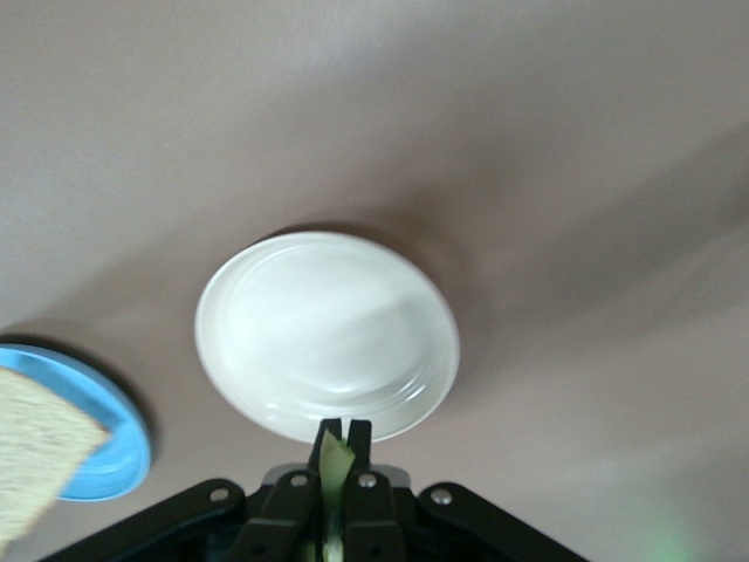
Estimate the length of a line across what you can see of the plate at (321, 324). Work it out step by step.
Physical size ≈ 20.4 cm
Edge pixels: (196, 337), (458, 337)
Size in the image = 458 − 196 = 262 px
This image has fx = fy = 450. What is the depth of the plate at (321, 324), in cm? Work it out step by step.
Depth = focal length × physical size / size in the image = 450 × 20.4 / 262 = 35.0 cm
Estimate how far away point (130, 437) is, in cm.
43.0
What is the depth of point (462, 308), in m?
0.347
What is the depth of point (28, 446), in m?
0.340
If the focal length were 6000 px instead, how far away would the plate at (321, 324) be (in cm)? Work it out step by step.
Depth = focal length × physical size / size in the image = 6000 × 20.4 / 262 = 467.2 cm
